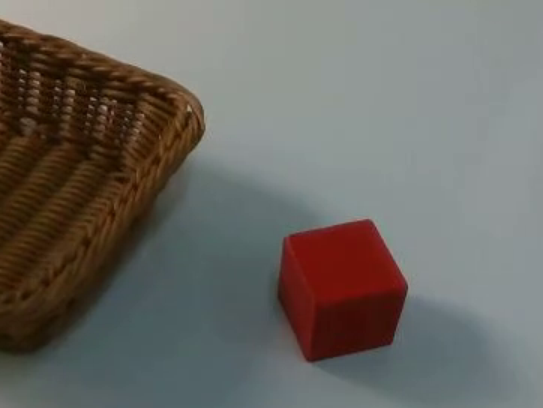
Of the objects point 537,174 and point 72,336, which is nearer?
point 72,336

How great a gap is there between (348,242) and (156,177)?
0.360 ft

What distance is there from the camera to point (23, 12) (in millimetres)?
697

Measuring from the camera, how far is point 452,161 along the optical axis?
605 mm

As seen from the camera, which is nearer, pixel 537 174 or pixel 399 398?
pixel 399 398

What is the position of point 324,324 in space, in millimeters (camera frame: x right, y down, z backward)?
(27, 61, -458)

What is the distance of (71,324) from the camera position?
1.597 ft

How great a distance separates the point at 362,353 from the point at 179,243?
0.127 m

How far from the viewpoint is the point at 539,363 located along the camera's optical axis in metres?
0.490

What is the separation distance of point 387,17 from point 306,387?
354mm

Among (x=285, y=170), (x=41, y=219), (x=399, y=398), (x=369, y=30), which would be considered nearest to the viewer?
(x=399, y=398)

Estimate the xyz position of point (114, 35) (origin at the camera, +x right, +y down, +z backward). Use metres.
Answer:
(-0.115, -0.124, -0.683)

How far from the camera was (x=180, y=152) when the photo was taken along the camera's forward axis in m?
0.511

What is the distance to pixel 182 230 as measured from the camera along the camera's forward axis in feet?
1.785

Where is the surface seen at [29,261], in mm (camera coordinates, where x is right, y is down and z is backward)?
(-135, 32, -503)

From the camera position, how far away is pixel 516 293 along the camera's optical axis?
20.67 inches

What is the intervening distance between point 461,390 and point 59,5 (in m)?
0.428

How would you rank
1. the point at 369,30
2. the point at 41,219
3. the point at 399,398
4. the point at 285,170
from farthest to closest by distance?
the point at 369,30 > the point at 285,170 > the point at 41,219 > the point at 399,398

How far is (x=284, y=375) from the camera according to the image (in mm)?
472

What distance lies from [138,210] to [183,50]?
220 mm

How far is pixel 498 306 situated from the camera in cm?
51.7

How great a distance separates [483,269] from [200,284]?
16.5 cm

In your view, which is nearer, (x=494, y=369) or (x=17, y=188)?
(x=494, y=369)
